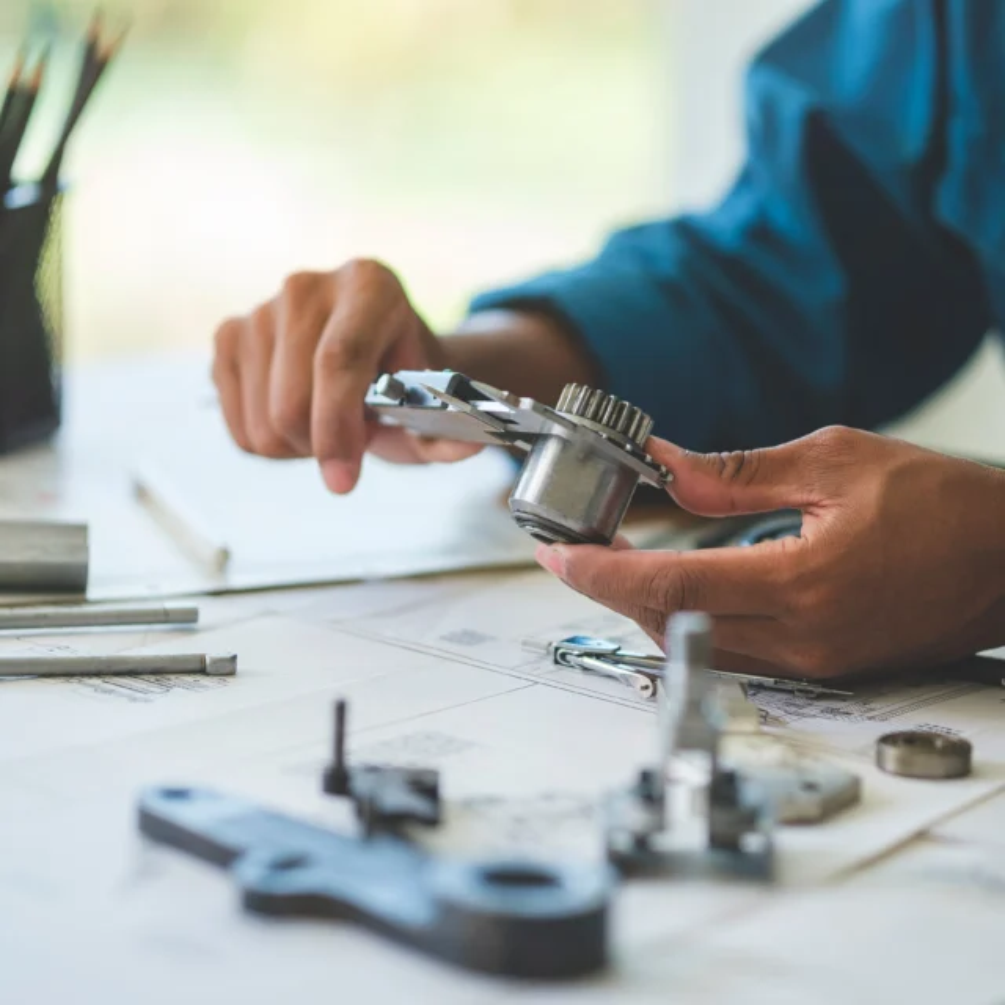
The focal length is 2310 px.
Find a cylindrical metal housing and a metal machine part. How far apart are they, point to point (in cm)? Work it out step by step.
Cylindrical metal housing: pixel (570, 493), depth ≈ 72.9 cm
Metal machine part: pixel (394, 888), depth ≈ 57.1 cm
Gap across the image ≈ 10.9 cm
Depth gap = 72.9 - 57.1 = 15.8 cm
Straight-line distance = √(gap across the image² + depth gap²) = √(10.9² + 15.8²) = 19.2 cm
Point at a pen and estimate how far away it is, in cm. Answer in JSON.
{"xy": [181, 520], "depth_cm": 101.7}
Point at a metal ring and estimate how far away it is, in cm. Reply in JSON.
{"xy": [924, 756], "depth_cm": 67.2}
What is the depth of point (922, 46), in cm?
124.9
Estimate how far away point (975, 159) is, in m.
1.22
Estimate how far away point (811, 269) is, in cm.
127.4
